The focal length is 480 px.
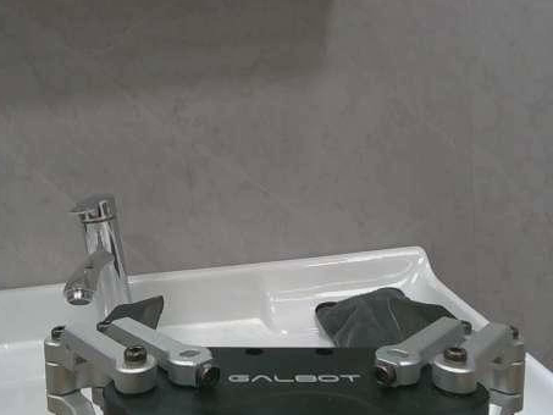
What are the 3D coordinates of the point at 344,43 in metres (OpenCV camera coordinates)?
(0.089, -0.214, 0.619)

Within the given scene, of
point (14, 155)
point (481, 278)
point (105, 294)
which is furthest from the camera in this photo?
point (481, 278)

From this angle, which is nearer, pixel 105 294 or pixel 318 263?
pixel 105 294

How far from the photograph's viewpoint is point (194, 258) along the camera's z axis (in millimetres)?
651

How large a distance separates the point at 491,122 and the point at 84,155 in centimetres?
54.6

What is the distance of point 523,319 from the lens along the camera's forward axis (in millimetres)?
703

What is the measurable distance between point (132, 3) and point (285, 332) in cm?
45.8

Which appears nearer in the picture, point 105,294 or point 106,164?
point 105,294

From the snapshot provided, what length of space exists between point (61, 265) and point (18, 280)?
0.063m

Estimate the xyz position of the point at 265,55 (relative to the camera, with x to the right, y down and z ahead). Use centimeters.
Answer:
(-1.4, -19.7, 61.3)

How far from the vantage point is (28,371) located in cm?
55.8

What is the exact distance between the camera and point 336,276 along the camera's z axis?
2.093ft

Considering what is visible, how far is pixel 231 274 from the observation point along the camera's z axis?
2.093 feet

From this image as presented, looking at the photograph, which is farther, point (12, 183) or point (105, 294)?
point (12, 183)

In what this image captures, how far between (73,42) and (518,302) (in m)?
0.705

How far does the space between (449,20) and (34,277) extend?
2.147 feet

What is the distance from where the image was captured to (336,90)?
628 millimetres

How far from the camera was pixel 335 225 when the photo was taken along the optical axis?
65.9cm

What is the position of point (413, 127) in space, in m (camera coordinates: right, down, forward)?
(0.183, -0.108, 0.644)

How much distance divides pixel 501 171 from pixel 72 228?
23.19 inches

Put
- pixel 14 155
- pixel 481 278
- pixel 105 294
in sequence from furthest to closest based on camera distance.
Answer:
pixel 481 278 → pixel 14 155 → pixel 105 294

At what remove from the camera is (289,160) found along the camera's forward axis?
0.639 m

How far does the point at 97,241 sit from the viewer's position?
1.792ft
